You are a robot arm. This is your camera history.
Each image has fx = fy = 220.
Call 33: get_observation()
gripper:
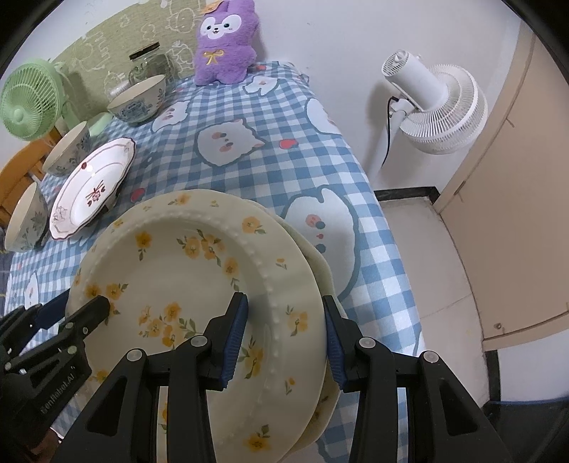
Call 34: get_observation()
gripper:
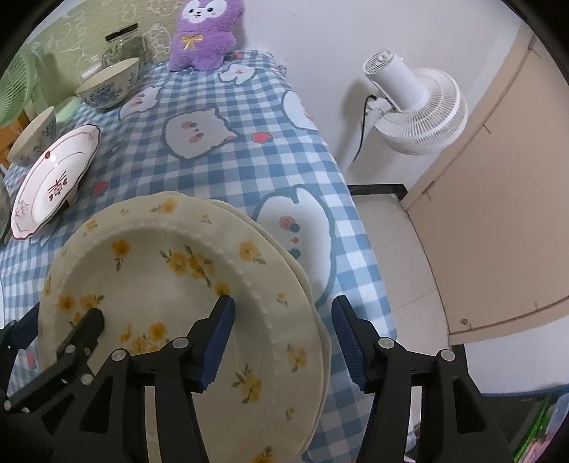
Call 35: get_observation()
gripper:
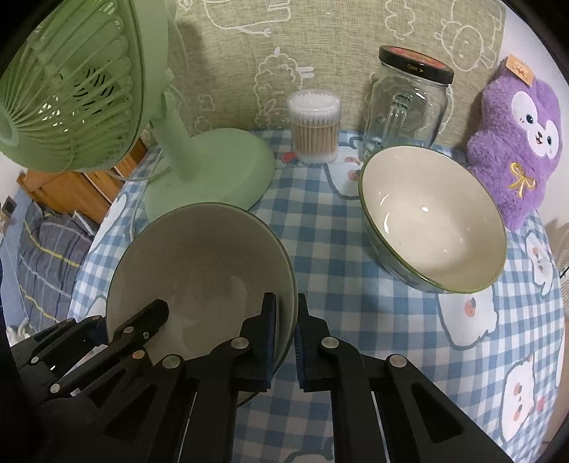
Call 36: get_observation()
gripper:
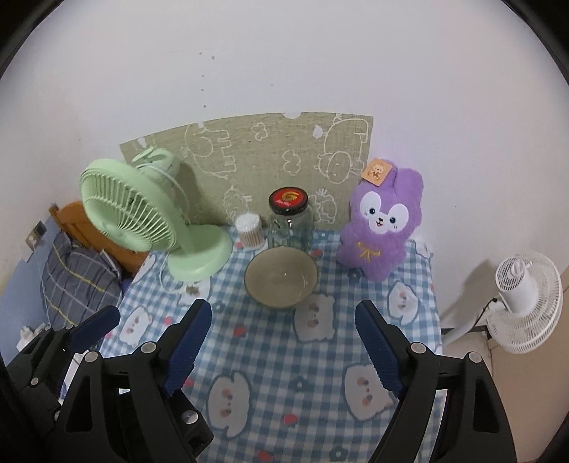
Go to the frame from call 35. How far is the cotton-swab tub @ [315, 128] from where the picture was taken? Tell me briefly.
That's 197 mm.
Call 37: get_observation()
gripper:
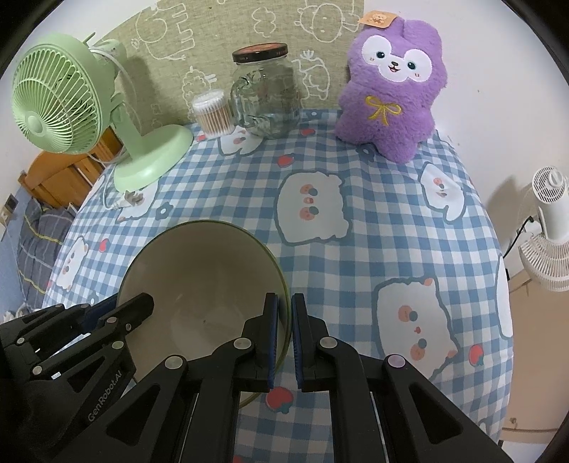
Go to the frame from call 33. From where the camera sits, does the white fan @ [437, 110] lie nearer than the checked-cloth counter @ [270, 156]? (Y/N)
N
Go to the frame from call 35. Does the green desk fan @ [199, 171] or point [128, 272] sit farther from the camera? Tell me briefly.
My answer is the green desk fan @ [199, 171].
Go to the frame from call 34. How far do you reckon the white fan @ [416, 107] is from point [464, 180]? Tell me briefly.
Roughly 609 mm.
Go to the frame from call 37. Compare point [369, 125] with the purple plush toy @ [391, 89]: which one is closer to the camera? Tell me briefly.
Going with the purple plush toy @ [391, 89].
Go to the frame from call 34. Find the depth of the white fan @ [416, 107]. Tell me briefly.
It's 376 mm away.
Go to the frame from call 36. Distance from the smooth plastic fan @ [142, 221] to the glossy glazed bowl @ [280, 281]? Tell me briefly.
263 mm or so.
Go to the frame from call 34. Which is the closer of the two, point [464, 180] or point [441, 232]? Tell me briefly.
Point [464, 180] is nearer.
